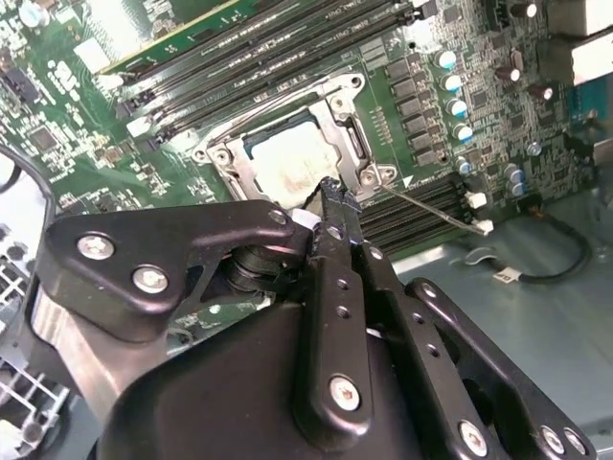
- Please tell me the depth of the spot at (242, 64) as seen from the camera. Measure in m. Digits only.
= 0.189
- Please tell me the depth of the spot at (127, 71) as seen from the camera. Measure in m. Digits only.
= 0.171
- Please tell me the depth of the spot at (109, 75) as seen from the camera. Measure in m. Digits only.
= 0.169
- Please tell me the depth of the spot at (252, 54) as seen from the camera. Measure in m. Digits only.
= 0.187
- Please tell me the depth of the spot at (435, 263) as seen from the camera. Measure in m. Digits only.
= 0.247
